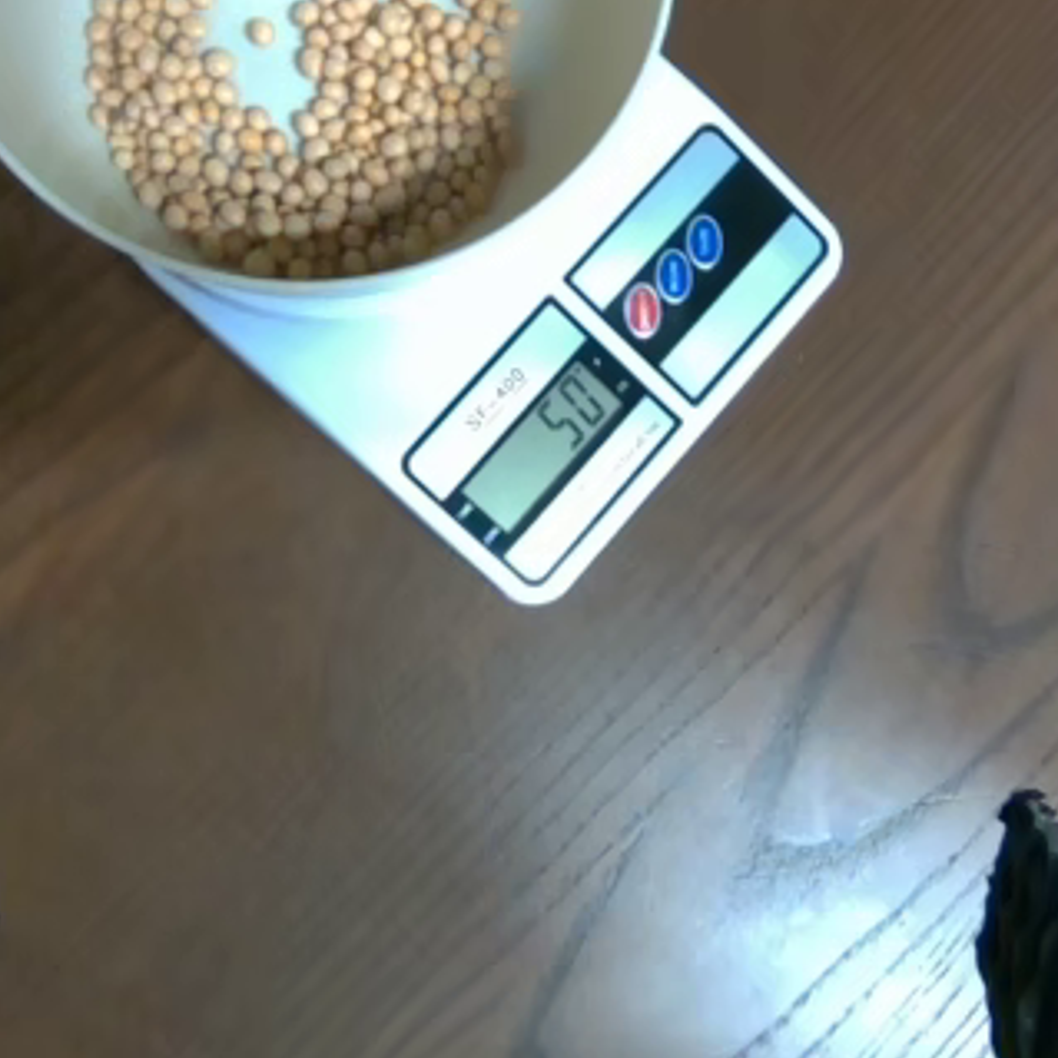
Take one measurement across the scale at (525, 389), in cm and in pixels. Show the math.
Real size ≈ 15.0 cm
Opposite edges: (342, 445), (676, 71)
Apparent size = √((676 - 342)² + (445 - 71)²) = 501 px
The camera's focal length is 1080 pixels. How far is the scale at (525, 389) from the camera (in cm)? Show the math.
Distance = focal length × real size / apparent size = 1080 × 15.0 / 501 = 32.3 cm
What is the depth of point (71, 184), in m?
0.25
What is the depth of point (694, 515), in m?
0.34
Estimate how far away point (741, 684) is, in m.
0.33
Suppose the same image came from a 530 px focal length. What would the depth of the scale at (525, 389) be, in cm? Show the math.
Distance = focal length × real size / apparent size = 530 × 15.0 / 501 = 15.9 cm
